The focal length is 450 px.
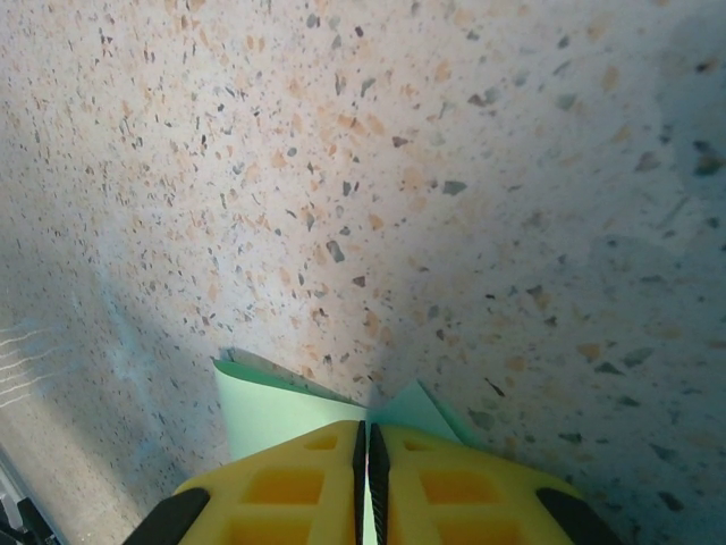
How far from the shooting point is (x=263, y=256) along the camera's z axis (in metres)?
0.101

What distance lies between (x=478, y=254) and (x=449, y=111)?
0.021m

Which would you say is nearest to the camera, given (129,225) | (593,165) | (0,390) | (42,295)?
(593,165)

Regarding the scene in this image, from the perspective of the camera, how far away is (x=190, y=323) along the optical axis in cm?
13.2

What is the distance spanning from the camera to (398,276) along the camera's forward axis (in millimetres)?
78

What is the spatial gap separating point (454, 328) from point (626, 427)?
28 mm

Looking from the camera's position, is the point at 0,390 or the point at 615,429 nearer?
the point at 615,429

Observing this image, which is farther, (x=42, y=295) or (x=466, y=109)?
(x=42, y=295)

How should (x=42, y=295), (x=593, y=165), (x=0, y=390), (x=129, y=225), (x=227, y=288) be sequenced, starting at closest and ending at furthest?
(x=593, y=165) < (x=227, y=288) < (x=129, y=225) < (x=42, y=295) < (x=0, y=390)

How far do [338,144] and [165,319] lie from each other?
0.095 m

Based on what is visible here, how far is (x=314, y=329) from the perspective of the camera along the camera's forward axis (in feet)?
0.317

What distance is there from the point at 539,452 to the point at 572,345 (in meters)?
0.020

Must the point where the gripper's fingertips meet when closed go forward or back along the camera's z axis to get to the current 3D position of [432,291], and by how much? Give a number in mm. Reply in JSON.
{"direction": "back", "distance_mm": 18}

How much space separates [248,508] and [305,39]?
0.074m

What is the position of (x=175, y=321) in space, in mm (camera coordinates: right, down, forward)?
(-59, 14, 138)

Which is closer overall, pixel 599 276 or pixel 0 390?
pixel 599 276

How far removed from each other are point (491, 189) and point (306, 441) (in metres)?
0.053

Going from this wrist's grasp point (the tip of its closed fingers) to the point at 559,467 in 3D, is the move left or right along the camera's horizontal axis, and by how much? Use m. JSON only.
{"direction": "right", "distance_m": 0.029}

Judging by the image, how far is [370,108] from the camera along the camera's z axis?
0.072m

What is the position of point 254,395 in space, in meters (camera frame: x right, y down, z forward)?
(-0.029, 0.031, 0.118)

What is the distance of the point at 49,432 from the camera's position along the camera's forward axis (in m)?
0.314

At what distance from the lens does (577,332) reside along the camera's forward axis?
0.061 metres

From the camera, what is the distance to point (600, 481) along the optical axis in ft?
0.214

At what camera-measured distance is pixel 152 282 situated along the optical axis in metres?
0.141

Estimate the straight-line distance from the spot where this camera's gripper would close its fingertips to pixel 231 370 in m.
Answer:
0.049

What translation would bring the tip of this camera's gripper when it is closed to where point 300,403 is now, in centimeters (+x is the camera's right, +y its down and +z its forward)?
(-1.7, -0.4, 1.4)

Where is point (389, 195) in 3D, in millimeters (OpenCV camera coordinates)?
(4, -14, 75)
